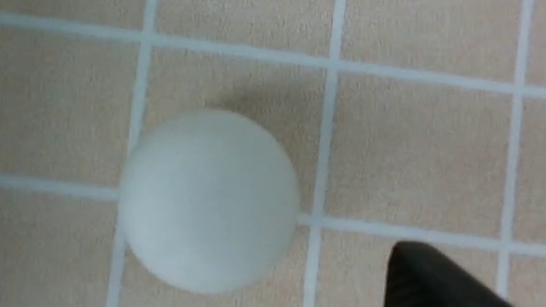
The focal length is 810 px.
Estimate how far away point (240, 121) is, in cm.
16.8
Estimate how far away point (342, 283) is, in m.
0.198
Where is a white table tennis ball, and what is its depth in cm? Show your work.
Location: (207, 197)
Opposite edges: (208, 109), (208, 293)
Apparent size = 293 − 109 = 184 px
Actual size ≈ 3.8 cm
Distance from the camera = focal length × actual size ÷ apparent size = 810 × 3.8 ÷ 184 = 16.7 cm
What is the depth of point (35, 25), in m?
0.198
